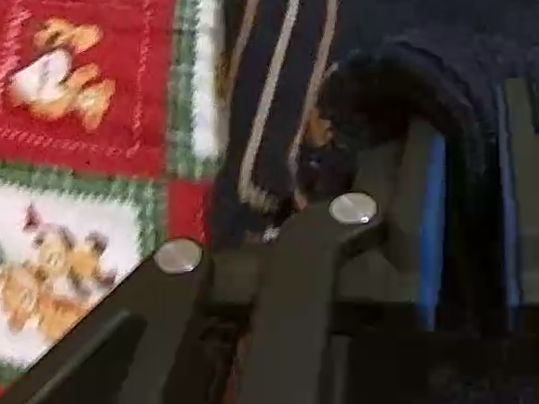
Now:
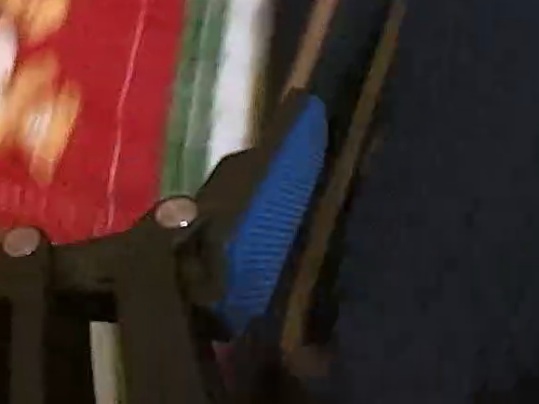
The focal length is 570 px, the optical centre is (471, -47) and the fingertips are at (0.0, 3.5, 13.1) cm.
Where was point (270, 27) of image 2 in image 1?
[221, 42]
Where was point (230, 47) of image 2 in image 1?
[199, 53]
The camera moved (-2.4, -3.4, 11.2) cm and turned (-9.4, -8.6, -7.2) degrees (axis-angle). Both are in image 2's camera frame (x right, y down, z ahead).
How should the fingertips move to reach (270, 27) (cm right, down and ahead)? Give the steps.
Same point in image 1: (221, 42)
Lens distortion: significant, but it mostly cancels in the depth
Corrected for the turn = (221, 42) rotated by (9.4, 8.6, 7.2) degrees = (316, -79)
Disparity in y = -79 - 27 = -106 px
Pixels from centre = -79 - (-47) = -32 px
Depth = (focal length * move down - pixels from centre * move ahead) / disparity = (570 * (-3.4) - (-32) * 11.2) / (-106) = (-1938 - (-358.4)) / (-106) = -1579.6 / (-106) = 14.9 cm
Right of the camera ~ -5.5 cm
Down from the camera ~ 2.0 cm
Offset = (right, down, depth) - fingertips = (-5.5, 2.0, 14.9) - (0.0, 3.5, 13.1) = (-5.5, -1.5, 1.8) cm
Between the fingers? no
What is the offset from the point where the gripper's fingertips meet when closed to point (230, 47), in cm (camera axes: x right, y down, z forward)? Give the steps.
Same point in image 1: (199, 53)
Lens distortion: significant, but it mostly cancels in the depth
Corrected for the turn = (199, 53) rotated by (9.4, 8.6, 7.2) degrees = (296, -72)
Disparity in y = -72 - 47 = -119 px
Pixels from centre = -72 - (-47) = -25 px
Depth = (focal length * move down - pixels from centre * move ahead) / disparity = (570 * (-3.4) - (-25) * 11.2) / (-119) = (-1938 - (-280)) / (-119) = -1658 / (-119) = 13.9 cm
Right of the camera ~ -6.3 cm
Down from the camera ~ 2.5 cm
Offset = (right, down, depth) - fingertips = (-6.3, 2.5, 13.9) - (0.0, 3.5, 13.1) = (-6.3, -1.0, 0.8) cm
Between the fingers? no
